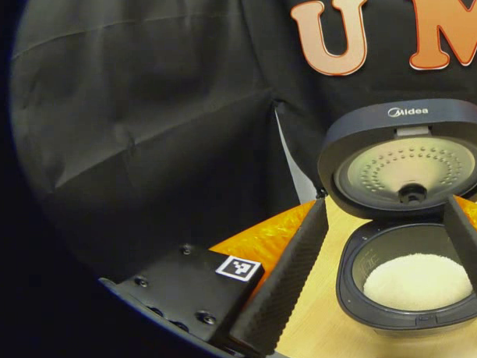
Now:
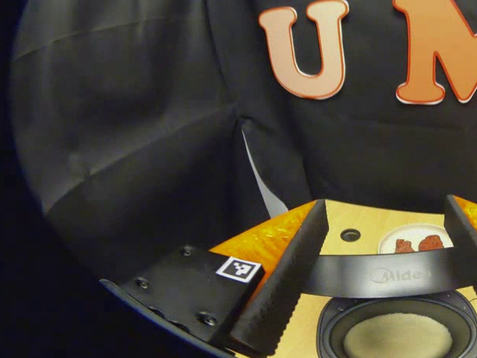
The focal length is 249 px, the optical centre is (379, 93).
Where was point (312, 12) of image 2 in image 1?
[337, 3]
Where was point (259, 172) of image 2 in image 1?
[289, 150]
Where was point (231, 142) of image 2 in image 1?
[266, 121]
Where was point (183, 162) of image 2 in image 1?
[223, 137]
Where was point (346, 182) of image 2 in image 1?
hidden
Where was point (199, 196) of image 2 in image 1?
[235, 171]
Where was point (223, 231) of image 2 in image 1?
[255, 207]
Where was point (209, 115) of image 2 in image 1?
[246, 97]
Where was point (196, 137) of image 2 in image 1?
[235, 116]
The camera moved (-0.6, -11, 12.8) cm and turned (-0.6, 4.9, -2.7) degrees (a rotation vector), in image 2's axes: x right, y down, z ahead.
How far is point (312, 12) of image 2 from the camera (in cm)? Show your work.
In image 1: (337, 3)
Lens distortion: too large to triangulate
Estimated depth ≈ 64.0 cm
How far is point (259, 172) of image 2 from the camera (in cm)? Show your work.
In image 1: (289, 150)
Lens distortion: too large to triangulate
Estimated depth ≈ 100.7 cm
